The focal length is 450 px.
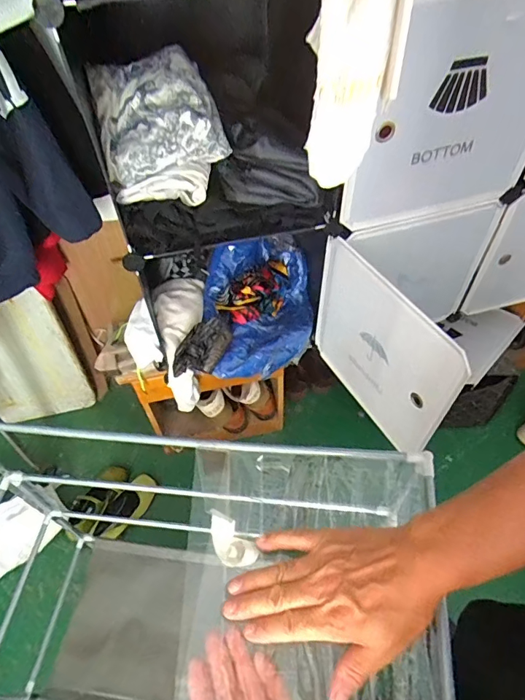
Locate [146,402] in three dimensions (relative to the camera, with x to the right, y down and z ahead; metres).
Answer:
(-0.312, 0.141, 1.220)

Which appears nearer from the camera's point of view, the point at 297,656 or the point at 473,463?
the point at 297,656

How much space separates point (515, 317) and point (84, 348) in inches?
55.81

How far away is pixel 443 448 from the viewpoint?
1485 millimetres

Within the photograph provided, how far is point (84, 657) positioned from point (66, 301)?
3.303 feet

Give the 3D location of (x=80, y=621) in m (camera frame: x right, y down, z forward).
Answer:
(-0.370, 0.552, 0.918)

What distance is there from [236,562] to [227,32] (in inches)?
38.18

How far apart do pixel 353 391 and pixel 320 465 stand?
0.524 meters

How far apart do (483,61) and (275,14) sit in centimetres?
35.5

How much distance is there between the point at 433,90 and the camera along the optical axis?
65.2 cm

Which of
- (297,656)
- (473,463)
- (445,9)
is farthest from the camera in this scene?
(473,463)

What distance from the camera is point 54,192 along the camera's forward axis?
3.231 ft

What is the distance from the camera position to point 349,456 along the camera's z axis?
50.3cm

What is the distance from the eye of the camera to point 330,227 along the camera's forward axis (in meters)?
0.833

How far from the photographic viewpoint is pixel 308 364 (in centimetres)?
158.1

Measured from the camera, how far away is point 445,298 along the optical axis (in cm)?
107.7

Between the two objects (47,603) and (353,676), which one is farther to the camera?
(47,603)

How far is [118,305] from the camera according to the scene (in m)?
1.254

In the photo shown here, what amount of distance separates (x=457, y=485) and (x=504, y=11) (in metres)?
1.272

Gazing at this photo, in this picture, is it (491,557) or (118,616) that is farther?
(118,616)

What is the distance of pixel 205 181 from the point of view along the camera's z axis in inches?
29.18

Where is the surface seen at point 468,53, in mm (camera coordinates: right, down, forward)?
(284, -408, 622)

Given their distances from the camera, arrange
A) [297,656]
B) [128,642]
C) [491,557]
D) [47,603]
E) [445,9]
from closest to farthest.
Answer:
[491,557] < [297,656] < [445,9] < [128,642] < [47,603]
